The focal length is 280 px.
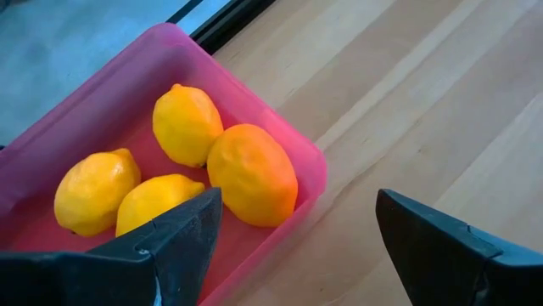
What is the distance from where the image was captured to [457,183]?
0.193 m

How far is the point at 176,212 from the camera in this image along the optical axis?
8.3cm

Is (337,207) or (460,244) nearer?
(460,244)

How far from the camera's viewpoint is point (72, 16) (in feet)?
5.664

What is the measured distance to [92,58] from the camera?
1551 millimetres

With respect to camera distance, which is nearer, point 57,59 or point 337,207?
point 337,207

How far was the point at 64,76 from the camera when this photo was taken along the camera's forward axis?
1542 millimetres

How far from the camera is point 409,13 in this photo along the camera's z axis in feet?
0.823

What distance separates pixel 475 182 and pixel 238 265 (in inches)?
7.05

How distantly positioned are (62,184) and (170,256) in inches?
6.96

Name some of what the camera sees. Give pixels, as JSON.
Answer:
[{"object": "pink tray", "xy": [310, 161]}]

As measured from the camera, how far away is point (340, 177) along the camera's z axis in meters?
0.212

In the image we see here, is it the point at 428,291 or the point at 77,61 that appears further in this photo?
the point at 77,61

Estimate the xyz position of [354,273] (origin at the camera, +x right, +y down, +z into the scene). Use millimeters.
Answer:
(55, 80, 187)

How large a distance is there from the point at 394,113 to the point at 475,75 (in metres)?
0.071

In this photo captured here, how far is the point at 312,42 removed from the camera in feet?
0.856

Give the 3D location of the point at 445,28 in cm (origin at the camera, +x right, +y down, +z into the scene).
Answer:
(15.0, -11.1, 23.7)

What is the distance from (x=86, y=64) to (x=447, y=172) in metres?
1.873
